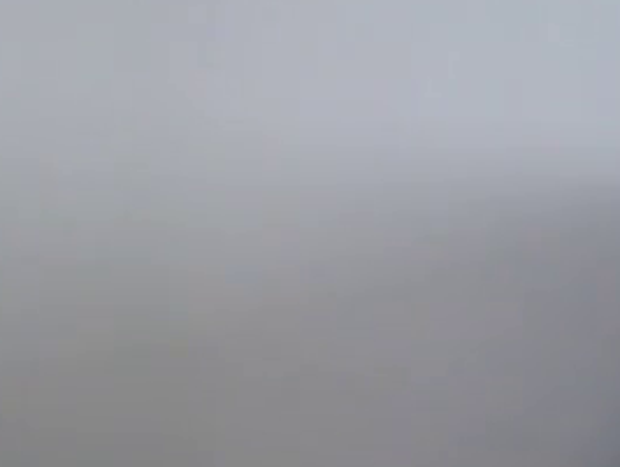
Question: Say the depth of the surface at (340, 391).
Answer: It's 67.5cm away.

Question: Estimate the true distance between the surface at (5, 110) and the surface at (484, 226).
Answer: They're about 28.5cm apart.

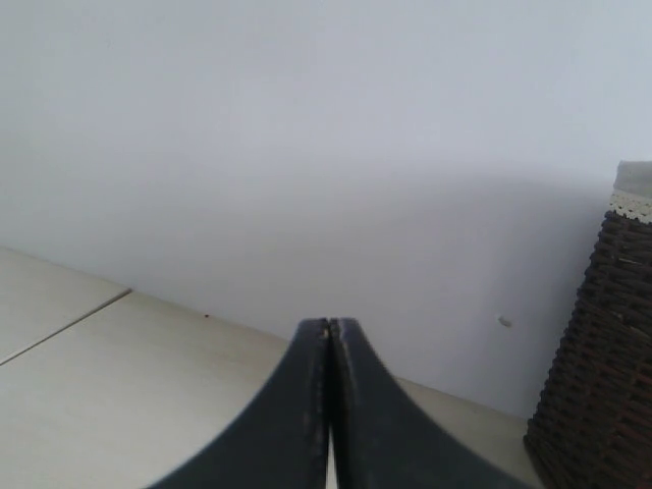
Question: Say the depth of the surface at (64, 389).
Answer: It's 49.8cm away.

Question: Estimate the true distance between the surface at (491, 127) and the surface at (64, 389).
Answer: They're about 54.4cm apart.

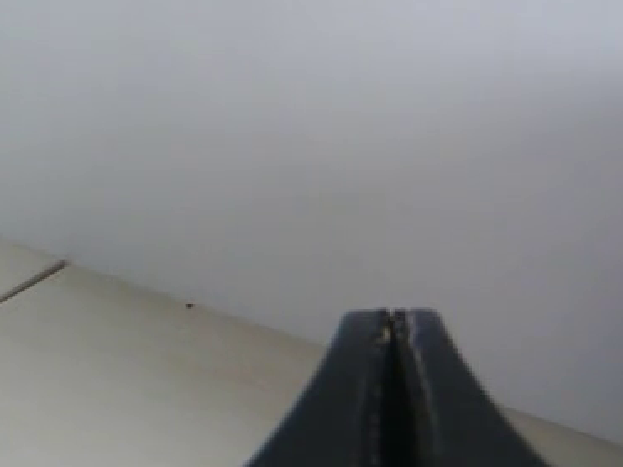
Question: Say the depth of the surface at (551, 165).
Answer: It's 63.0cm away.

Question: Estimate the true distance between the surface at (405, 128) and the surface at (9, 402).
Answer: They're about 34.2cm apart.

